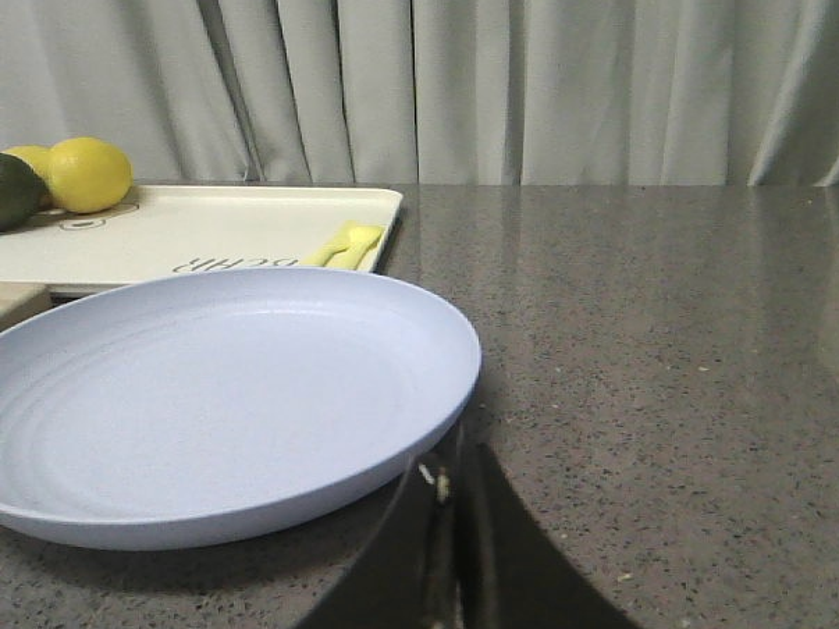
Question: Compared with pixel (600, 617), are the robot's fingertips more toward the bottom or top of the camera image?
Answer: top

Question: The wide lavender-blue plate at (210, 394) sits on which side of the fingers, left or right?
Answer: left

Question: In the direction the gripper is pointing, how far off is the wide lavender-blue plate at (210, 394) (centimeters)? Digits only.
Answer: 19.6

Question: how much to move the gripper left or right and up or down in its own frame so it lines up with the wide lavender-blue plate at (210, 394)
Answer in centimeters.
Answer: left 11.5 and down 8.0

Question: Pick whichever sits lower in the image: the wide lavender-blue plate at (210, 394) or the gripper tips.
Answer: the gripper tips

